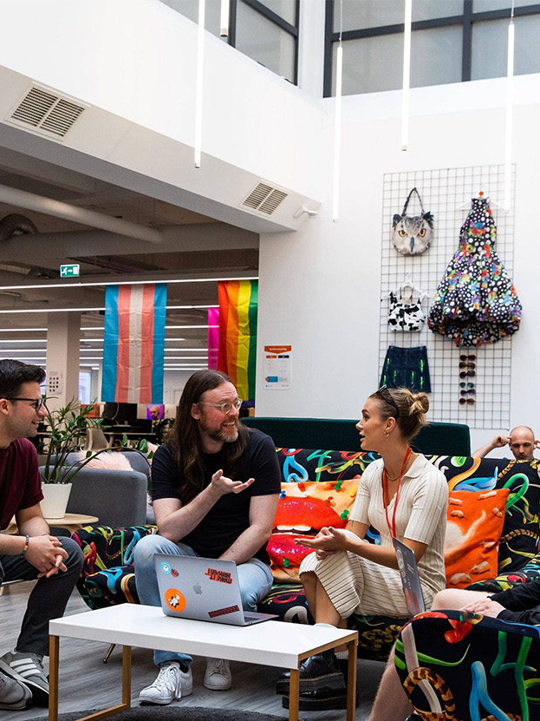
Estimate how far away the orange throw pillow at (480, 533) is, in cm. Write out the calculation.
Endpoints: (475, 491), (465, 588)
True span ≈ 38.1 cm
Span in pixels = sqrt((475 - 465)^2 + (588 - 491)^2) = 98 px
Focal length ≈ 1020 px
Distance = focal length * true span / span in pixels = 1020 * 38.1 / 98 = 396.6 cm
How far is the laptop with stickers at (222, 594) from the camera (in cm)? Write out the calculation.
Endpoints: (160, 600), (277, 615)
True span ≈ 35.4 cm
Span in pixels = sqrt((277 - 160)^2 + (615 - 600)^2) = 118 px
Distance = focal length * true span / span in pixels = 1020 * 35.4 / 118 = 306.0 cm
